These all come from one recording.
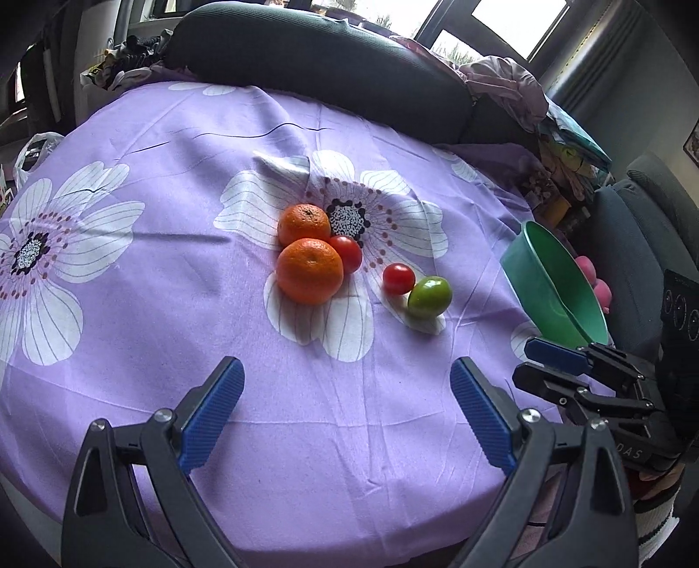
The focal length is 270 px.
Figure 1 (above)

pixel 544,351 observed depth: 15.7 cm.
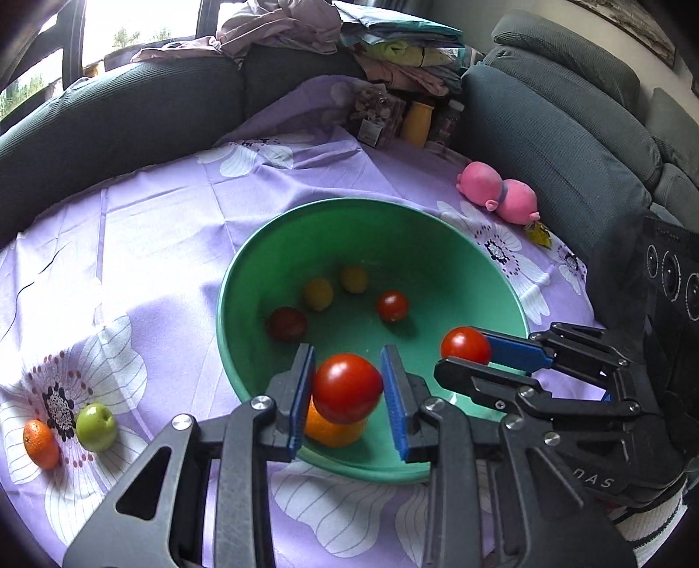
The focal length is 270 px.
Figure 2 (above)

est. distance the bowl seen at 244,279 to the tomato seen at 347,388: 10.2 cm.
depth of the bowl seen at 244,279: 16.1 cm.
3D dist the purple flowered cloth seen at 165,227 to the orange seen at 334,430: 27.6 cm.
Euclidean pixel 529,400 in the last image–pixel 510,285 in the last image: 12.0 cm.
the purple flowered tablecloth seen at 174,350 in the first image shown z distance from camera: 11.5 cm.
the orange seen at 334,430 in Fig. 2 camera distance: 13.5 cm.
